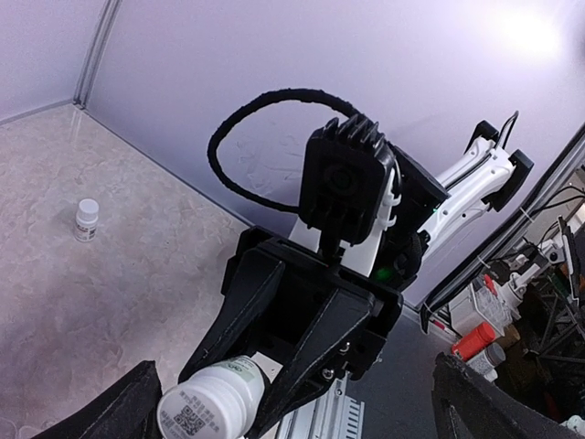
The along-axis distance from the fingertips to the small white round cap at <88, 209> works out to 28.2cm.
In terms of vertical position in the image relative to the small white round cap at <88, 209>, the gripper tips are further down.
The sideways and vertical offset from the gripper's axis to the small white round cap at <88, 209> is 27.6cm left and 6.5cm down.
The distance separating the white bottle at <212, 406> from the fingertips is 2.8cm.
